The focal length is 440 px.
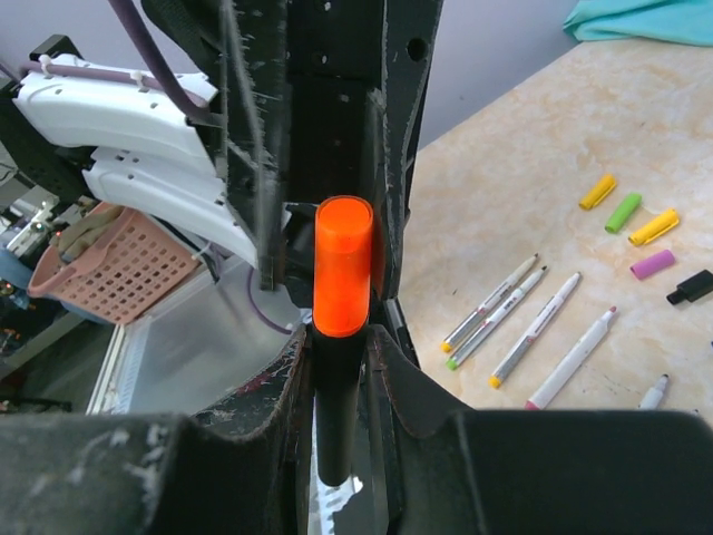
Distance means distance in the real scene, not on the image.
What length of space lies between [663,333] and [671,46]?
0.38 meters

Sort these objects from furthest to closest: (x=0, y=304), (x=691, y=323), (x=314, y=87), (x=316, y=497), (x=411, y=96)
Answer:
(x=0, y=304)
(x=316, y=497)
(x=691, y=323)
(x=314, y=87)
(x=411, y=96)

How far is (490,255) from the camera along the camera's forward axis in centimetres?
46.6

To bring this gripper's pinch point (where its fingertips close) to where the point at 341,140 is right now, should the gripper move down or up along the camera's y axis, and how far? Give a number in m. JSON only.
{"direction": "up", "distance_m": 0.072}

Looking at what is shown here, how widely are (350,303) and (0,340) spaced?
3641 mm

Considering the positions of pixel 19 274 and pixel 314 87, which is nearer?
pixel 314 87

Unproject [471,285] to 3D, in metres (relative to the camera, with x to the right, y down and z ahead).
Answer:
(0.121, 0.015, 0.457)

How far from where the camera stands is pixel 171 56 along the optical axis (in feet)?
1.98

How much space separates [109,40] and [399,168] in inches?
25.92

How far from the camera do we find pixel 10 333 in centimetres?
289.8

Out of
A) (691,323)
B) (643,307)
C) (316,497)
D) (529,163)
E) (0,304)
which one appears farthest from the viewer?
(0,304)

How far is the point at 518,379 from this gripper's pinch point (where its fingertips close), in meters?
0.27

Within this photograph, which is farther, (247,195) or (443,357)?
(443,357)

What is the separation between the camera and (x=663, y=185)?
0.40 m

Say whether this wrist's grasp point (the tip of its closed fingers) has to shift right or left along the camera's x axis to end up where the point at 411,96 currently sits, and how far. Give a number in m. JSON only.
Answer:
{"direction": "right", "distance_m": 0.021}

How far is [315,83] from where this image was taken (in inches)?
6.43

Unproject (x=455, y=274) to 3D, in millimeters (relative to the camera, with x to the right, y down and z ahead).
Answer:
(108, 4, 479)

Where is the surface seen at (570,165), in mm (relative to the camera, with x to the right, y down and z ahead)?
(236, -116, 477)

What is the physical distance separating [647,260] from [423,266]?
22.5 centimetres

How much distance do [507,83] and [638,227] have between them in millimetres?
400

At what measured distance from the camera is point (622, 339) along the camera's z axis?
0.34 m

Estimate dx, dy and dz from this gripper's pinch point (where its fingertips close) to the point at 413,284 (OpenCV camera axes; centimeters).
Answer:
(7.0, -0.4, 35.6)

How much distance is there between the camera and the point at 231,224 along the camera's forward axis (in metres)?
0.41

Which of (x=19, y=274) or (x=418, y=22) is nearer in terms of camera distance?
(x=418, y=22)

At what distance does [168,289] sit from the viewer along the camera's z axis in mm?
849

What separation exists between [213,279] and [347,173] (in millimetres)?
656

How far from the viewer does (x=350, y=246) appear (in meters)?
0.11
